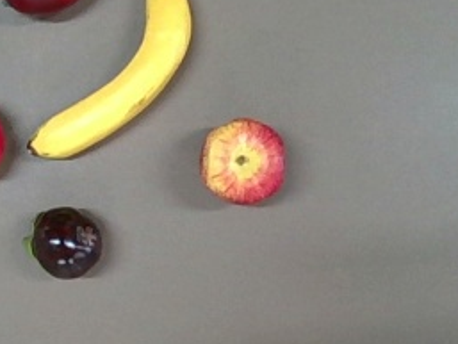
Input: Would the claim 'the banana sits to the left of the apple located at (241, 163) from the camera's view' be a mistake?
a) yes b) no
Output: b
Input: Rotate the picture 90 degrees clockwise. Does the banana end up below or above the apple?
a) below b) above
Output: b
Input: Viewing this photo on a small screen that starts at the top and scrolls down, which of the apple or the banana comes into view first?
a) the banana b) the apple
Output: a
